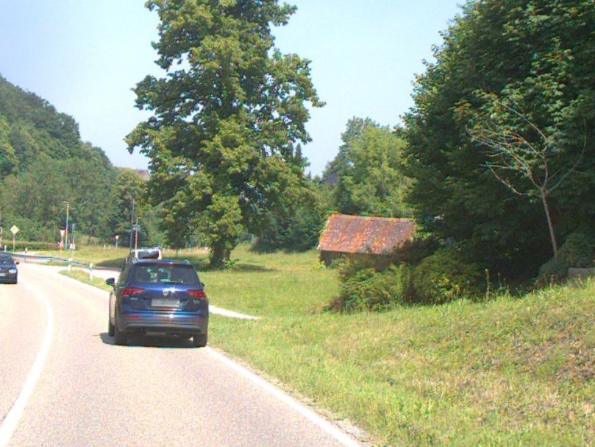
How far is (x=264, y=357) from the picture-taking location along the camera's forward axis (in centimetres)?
1911

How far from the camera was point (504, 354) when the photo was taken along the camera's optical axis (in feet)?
45.7

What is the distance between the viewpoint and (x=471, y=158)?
29304 mm

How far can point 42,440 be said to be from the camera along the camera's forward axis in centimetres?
1027

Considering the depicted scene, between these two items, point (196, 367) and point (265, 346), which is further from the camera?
point (265, 346)

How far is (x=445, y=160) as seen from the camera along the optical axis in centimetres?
3088

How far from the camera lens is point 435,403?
458 inches

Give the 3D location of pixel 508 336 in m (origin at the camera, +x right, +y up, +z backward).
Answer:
(2.60, -1.34, -14.85)

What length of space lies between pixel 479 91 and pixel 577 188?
3.02 m

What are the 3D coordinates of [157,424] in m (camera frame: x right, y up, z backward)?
(-1.37, -1.87, -11.50)

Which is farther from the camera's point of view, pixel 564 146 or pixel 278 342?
pixel 564 146

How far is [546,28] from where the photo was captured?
90.1 feet

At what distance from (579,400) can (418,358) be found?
473 centimetres

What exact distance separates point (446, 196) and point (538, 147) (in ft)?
12.9

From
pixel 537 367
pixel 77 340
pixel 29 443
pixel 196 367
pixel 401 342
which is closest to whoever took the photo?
pixel 29 443

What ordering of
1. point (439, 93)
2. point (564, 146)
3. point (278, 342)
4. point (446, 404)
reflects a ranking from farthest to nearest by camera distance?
1. point (439, 93)
2. point (564, 146)
3. point (278, 342)
4. point (446, 404)

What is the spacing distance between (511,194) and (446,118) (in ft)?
8.83

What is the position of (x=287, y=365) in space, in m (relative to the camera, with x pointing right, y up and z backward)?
(-0.15, -1.98, -17.35)

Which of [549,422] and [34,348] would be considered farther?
[34,348]

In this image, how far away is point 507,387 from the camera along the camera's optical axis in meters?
12.4

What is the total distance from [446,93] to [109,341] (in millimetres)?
11057

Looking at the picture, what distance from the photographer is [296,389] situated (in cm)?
1542

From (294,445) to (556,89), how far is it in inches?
697
